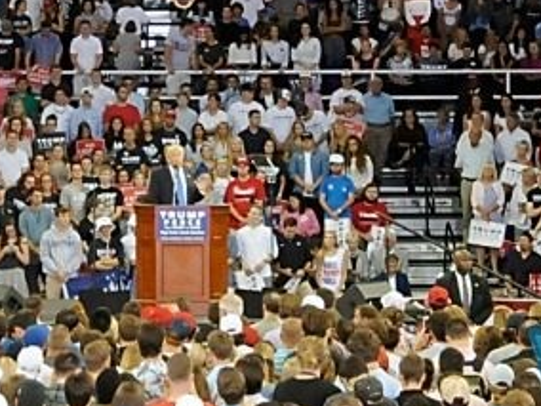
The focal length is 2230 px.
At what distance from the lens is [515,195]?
947 inches

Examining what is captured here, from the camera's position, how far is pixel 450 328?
12919 mm

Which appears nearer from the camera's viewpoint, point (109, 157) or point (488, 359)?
point (488, 359)

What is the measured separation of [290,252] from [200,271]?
215 cm

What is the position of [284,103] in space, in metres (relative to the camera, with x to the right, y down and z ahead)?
(0.16, -1.14, 25.62)

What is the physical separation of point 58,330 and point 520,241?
10.7m

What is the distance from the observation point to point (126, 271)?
21.8 metres

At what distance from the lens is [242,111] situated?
25574 millimetres

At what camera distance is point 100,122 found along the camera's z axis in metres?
25.8

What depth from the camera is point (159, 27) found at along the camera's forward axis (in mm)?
30453

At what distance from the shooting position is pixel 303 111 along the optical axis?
26105mm

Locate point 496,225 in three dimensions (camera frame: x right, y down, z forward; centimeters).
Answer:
(230, 23, 2295)

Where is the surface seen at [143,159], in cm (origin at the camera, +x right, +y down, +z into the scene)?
(-138, -48, 2422)

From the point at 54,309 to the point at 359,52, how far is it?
415 inches

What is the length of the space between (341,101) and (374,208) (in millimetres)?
2716

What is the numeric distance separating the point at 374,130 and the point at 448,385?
15.6 meters

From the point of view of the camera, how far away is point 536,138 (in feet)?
85.8

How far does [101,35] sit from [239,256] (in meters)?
7.35

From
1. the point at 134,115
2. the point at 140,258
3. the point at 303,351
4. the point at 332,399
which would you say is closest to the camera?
the point at 332,399

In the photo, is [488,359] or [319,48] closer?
[488,359]

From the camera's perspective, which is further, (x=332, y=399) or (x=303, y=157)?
(x=303, y=157)

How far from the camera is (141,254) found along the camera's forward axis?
2075 centimetres

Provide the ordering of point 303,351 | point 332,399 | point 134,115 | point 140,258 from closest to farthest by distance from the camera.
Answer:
1. point 332,399
2. point 303,351
3. point 140,258
4. point 134,115
